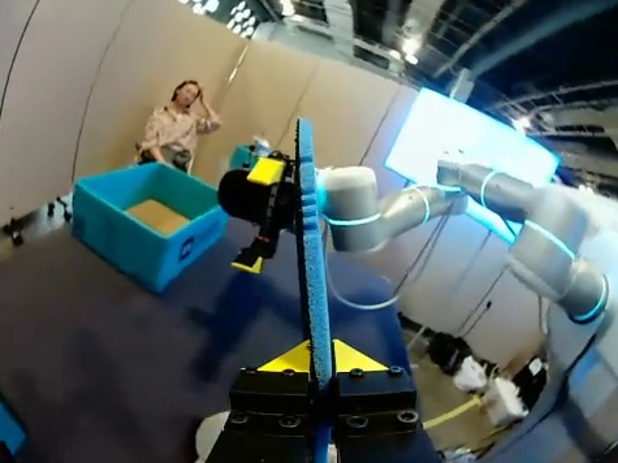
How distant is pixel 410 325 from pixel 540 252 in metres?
2.28

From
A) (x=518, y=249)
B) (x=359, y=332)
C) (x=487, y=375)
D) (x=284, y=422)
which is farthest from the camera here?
(x=487, y=375)

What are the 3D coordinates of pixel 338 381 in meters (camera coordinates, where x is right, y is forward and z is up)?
(0.009, 0.078, -0.048)

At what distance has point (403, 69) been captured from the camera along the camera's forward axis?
506.6 cm

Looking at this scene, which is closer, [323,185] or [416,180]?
[323,185]

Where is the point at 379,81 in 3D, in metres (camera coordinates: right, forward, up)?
(0.586, 2.057, 1.295)

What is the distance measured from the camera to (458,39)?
3.67m

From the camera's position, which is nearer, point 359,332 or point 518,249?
point 518,249

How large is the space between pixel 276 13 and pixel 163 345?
6.89 m

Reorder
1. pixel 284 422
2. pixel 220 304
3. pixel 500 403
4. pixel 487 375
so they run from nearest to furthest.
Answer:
pixel 284 422, pixel 220 304, pixel 500 403, pixel 487 375

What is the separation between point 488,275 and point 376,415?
255.8 cm

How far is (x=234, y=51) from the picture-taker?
2406 mm

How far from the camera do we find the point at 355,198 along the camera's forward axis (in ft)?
1.65

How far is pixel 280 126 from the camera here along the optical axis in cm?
244.4

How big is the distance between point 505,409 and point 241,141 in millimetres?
3408

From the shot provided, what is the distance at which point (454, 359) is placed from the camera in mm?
1976

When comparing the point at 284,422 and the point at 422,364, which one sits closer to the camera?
the point at 284,422

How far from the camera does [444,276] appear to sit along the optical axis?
218.4 centimetres

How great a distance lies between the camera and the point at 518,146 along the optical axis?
126.5cm

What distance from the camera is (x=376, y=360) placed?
63.6 cm

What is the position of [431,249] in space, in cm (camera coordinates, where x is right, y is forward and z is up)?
(102.7, 215.5, -14.6)

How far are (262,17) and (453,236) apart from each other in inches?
250.71

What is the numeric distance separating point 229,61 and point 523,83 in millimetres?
5116
